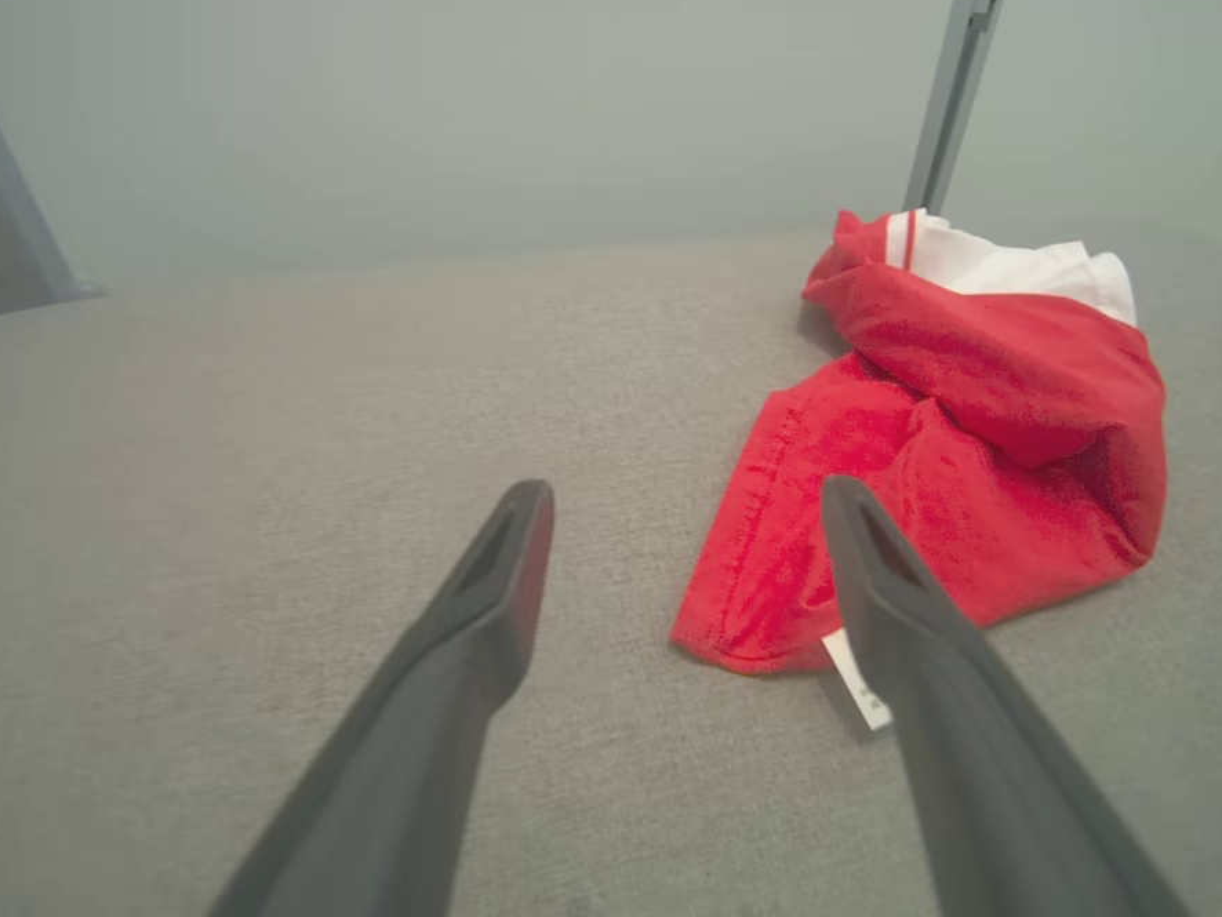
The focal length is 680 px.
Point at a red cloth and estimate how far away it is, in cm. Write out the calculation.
Location: (989, 408)
Edge pixels: (754, 423), (1132, 570)
Size in the image = √((1132 − 754)² + (570 − 423)²) = 406 px
Real size ≈ 16.3 cm
Distance = focal length × real size / size in the image = 680 × 16.3 / 406 = 27.3 cm
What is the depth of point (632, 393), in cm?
34.2
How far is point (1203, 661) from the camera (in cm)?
25.6
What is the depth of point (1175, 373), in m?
0.392
